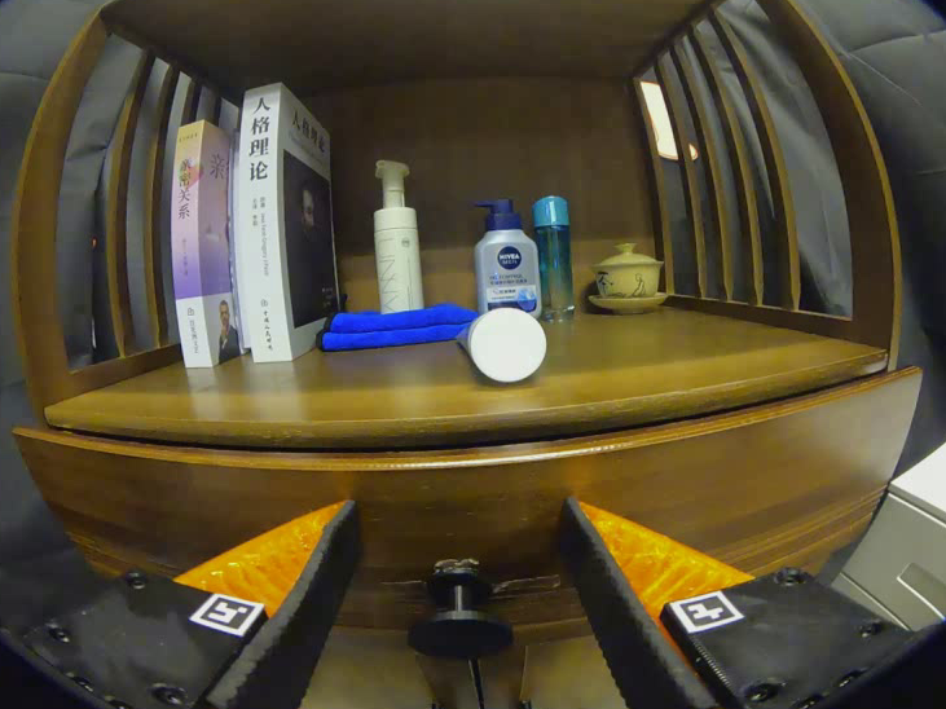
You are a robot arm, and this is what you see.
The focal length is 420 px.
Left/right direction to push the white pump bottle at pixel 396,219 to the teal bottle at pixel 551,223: right.
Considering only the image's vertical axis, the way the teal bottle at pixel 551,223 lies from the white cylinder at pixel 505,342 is up.
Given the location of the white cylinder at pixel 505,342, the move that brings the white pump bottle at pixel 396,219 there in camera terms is 85 millimetres to the right, 135 millimetres down and 186 millimetres back.
